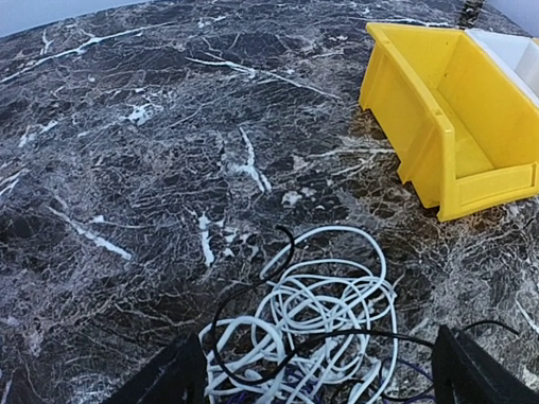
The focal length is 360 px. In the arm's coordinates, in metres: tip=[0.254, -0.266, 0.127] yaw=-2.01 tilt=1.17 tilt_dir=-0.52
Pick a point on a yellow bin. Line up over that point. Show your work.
Yellow bin: at (465, 133)
Spot straight below the gripper: (280, 394)
Offset right in the picture ≈ 0.176 m
Offset up in the picture ≈ 0.234 m
Picture right, in the arm's axes = (cos(yaw), sin(yaw)) = (cos(-2.01), sin(-2.01)) = (-0.425, -0.905)
Picture up, in the arm's axes = (-sin(yaw), cos(yaw)) = (0.905, -0.425)
Move = offset right × picture right + offset up × picture up = 0.176 × (-0.425, -0.905) + 0.234 × (0.905, -0.425) = (0.137, -0.259) m
New position = tip + move = (0.254, -0.266) + (0.137, -0.259) = (0.391, -0.525) m
Length of the move = √(0.137² + (-0.259)²) = 0.293 m
Lined up to begin with (within 0.02 m)? 0.293 ≥ 0.02, so no
